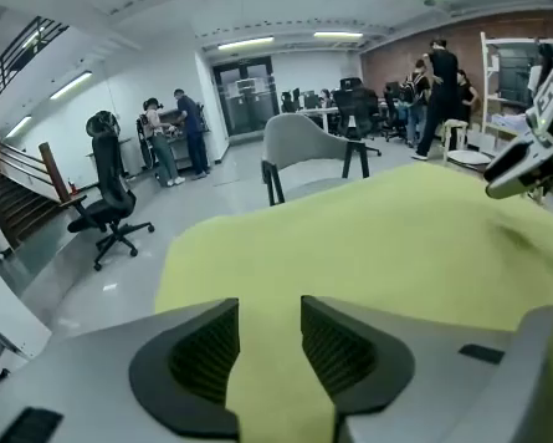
What's the depth to pixel x=250, y=39 in metres? A rough figure will do. Return JSON. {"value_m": 2.9}
Locate the cloth and estimate the distance from the camera (metres). Return JSON. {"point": [399, 248], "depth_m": 0.2}
